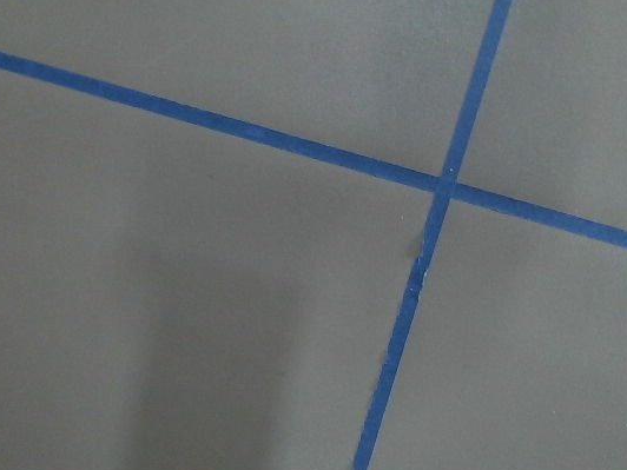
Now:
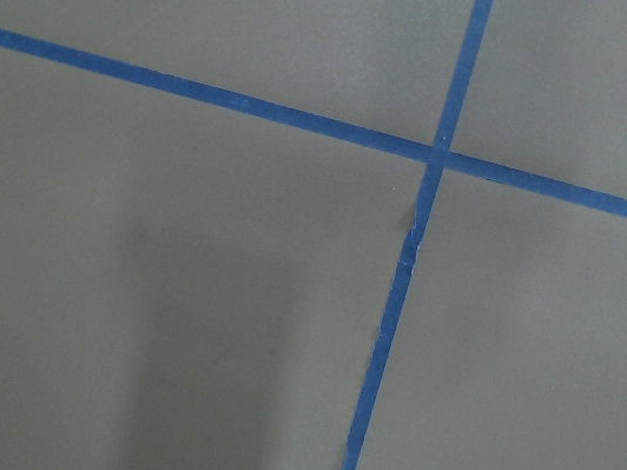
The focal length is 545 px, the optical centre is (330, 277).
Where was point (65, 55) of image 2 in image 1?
[87, 85]
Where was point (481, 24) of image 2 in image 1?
[488, 61]
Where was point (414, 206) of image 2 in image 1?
[421, 235]
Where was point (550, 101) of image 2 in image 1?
[554, 136]
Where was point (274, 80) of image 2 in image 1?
[288, 112]
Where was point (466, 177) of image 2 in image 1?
[471, 207]
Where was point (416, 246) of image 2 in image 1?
[423, 273]
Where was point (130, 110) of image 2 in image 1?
[148, 138]
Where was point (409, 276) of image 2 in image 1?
[416, 302]
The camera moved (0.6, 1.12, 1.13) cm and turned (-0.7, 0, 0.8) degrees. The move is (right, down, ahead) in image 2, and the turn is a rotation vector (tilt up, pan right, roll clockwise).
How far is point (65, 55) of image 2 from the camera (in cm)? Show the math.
In image 1: (87, 85)
Lens distortion: small
Corrected for the turn = (87, 85) rotated by (0.7, 0, -0.8) degrees = (83, 81)
Shift in y = 81 - 55 = 26 px
Pixels from centre = 81 - 277 = -196 px
Depth = (focal length * move down - pixels from centre * move ahead) / shift = (545 * 1.12 - (-196) * 1.13) / 26 = (610.4 - (-221.48)) / 26 = 831.88 / 26 = 32.0 cm
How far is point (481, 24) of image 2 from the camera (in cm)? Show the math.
In image 1: (488, 61)
Lens distortion: small
Corrected for the turn = (488, 61) rotated by (0.7, 0, -0.8) degrees = (486, 51)
Shift in y = 51 - 24 = 27 px
Pixels from centre = 51 - 277 = -226 px
Depth = (focal length * move down - pixels from centre * move ahead) / shift = (545 * 1.12 - (-226) * 1.13) / 27 = (610.4 - (-255.38)) / 27 = 865.78 / 27 = 32.1 cm
